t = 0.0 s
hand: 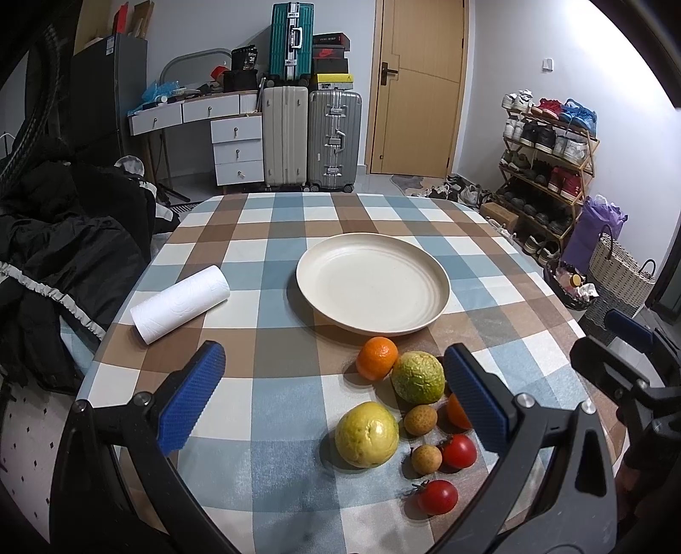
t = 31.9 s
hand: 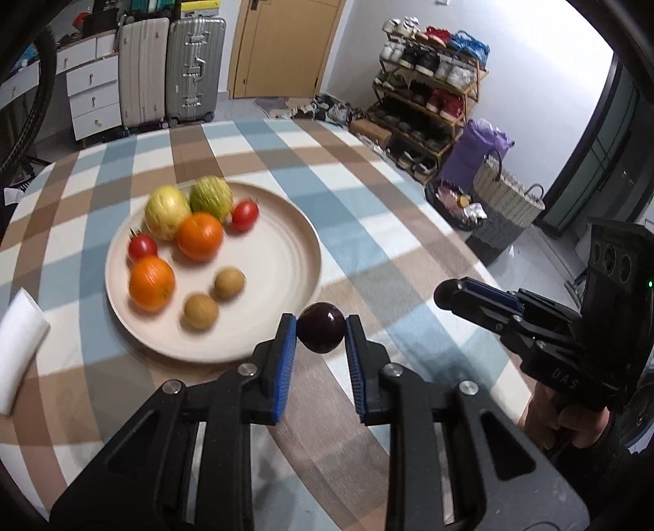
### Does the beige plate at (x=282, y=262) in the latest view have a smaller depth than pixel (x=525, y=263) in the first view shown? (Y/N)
Y

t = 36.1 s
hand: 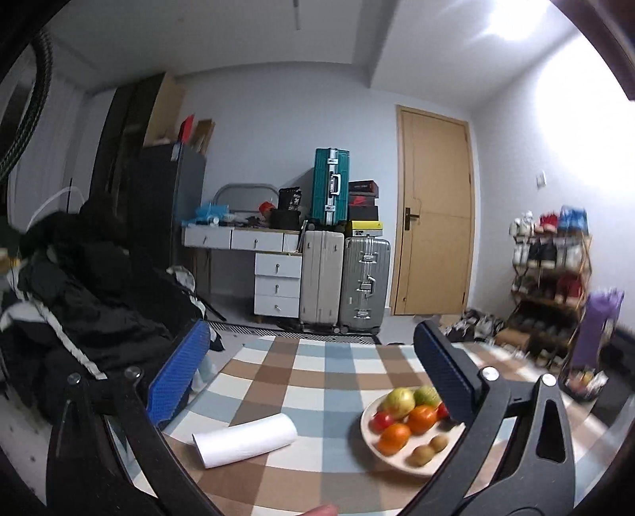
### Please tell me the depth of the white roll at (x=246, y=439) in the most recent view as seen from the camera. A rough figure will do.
8 in

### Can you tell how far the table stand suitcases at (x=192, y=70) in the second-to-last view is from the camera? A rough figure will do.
41 in

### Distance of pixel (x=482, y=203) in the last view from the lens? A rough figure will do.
87 in

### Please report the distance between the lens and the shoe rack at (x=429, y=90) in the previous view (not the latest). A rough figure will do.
47 in

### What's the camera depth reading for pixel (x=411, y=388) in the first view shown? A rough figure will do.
8 in

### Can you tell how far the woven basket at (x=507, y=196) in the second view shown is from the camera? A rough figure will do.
31 in

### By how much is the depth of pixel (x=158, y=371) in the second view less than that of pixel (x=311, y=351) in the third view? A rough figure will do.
16 in

